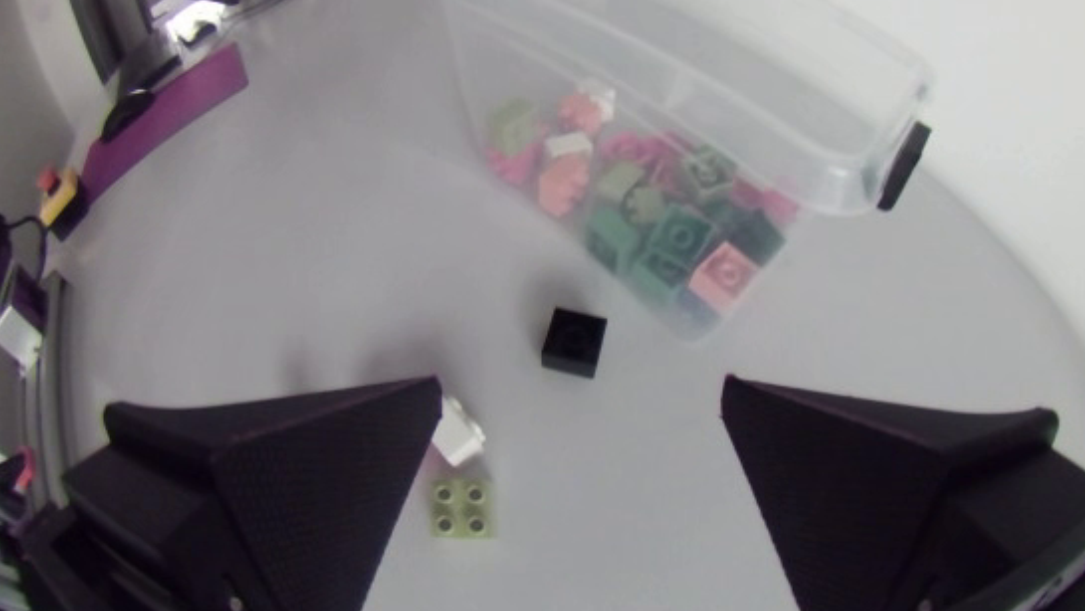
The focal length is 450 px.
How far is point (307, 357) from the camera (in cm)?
25.4
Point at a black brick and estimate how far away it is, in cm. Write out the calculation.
Position in the image: (574, 339)
Endpoints: (565, 373), (580, 313)
Size in the image = sqrt((580 - 565)^2 + (373 - 313)^2) = 62 px
Physical size ≈ 3.6 cm
Distance from the camera = focal length * physical size / size in the image = 450 * 3.6 / 62 = 26.1 cm
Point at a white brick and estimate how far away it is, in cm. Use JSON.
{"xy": [460, 434], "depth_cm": 20.9}
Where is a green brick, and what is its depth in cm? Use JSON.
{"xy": [466, 508], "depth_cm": 19.7}
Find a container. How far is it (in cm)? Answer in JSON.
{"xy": [845, 86], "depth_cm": 24.2}
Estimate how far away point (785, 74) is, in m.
0.272
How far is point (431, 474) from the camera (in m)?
0.222
